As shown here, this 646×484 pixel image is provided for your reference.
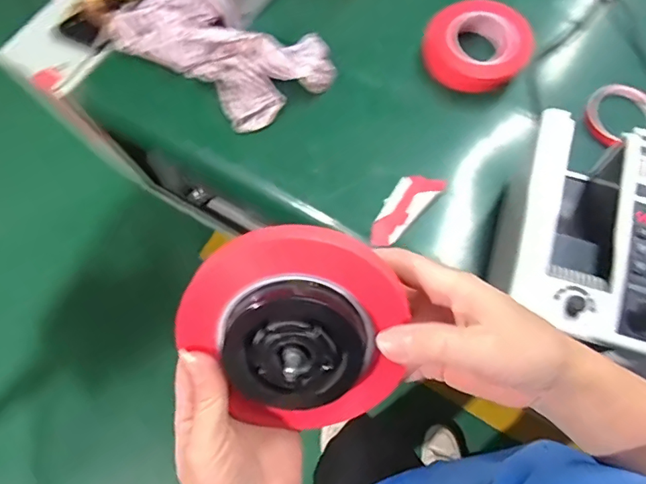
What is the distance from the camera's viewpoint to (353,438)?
0.630 meters

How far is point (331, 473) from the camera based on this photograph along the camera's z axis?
614 millimetres

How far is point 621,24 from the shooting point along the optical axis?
0.653m

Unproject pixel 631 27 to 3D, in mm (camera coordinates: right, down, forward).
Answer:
(435, -303, 646)

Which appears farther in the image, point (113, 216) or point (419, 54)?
point (113, 216)

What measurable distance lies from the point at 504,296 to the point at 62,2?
0.716m

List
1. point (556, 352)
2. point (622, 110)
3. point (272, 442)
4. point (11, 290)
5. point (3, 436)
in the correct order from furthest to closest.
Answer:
point (11, 290) → point (3, 436) → point (622, 110) → point (272, 442) → point (556, 352)

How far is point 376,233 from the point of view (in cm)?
57.6

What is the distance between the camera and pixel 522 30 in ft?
1.937

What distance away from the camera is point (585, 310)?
1.293 ft

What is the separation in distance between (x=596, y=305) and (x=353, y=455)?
0.361m

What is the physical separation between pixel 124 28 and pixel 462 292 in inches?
24.08

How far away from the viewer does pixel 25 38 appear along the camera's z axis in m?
0.676

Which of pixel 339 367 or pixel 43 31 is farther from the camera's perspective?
pixel 43 31

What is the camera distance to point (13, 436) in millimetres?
1298

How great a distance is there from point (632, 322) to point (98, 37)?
70.5cm

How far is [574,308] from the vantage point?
1.286ft

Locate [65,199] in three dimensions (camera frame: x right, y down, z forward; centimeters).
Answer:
(-80.4, -13.9, 164.2)

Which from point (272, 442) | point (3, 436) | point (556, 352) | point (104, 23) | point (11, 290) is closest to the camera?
point (556, 352)

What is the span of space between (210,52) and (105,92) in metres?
0.148

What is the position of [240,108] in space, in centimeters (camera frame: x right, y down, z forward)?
(-10.2, -16.7, 62.3)

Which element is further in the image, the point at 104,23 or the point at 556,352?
the point at 104,23

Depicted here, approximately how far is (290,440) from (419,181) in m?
0.361
